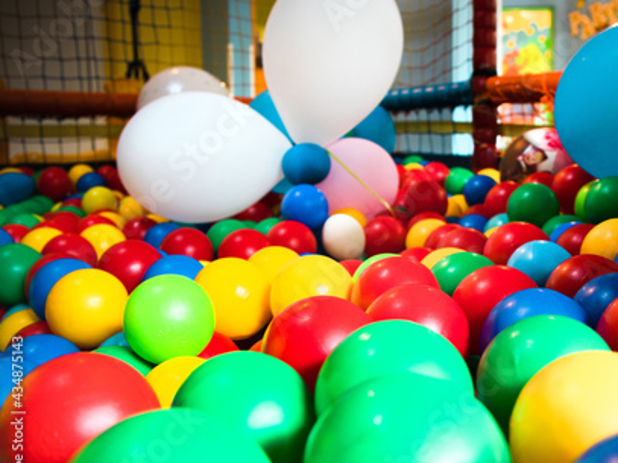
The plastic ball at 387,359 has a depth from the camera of 0.438 metres.
